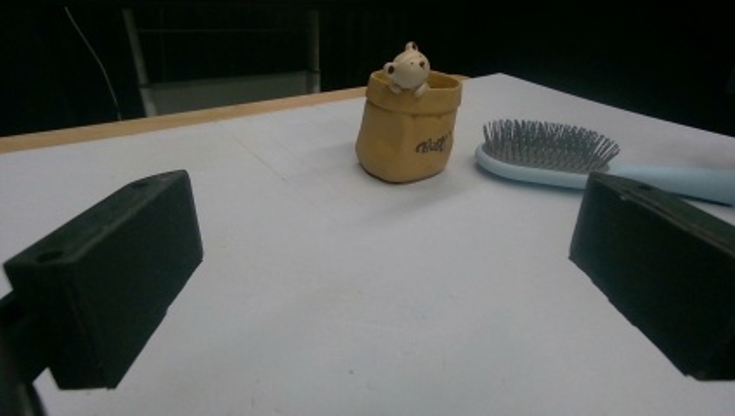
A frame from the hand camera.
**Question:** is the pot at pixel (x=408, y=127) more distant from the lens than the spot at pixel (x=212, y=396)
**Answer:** yes

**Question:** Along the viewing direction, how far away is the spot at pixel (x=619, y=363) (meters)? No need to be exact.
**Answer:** It's about 0.18 meters away.

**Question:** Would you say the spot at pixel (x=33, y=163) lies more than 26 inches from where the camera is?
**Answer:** no

